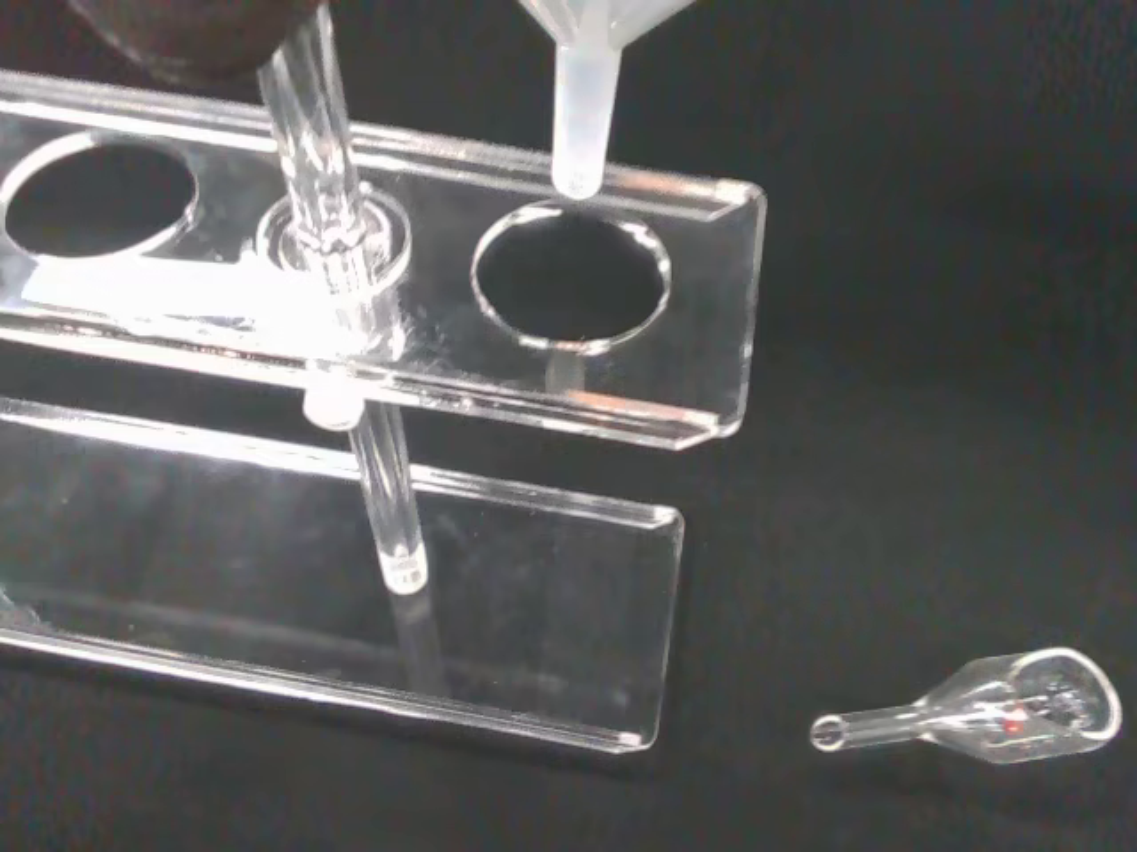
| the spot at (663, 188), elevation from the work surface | 18.2 centimetres. |
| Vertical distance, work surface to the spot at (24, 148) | 18.0 centimetres. |
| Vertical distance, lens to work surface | 37.4 centimetres. |
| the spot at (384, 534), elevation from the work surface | 4.8 centimetres. |
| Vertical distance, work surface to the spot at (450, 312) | 18.2 centimetres. |
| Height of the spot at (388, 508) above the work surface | 6.5 centimetres. |
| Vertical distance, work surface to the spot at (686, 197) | 18.2 centimetres. |
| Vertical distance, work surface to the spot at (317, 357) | 18.1 centimetres. |
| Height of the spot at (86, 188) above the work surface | 17.5 centimetres. |
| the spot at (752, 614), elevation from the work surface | 0.0 centimetres. |
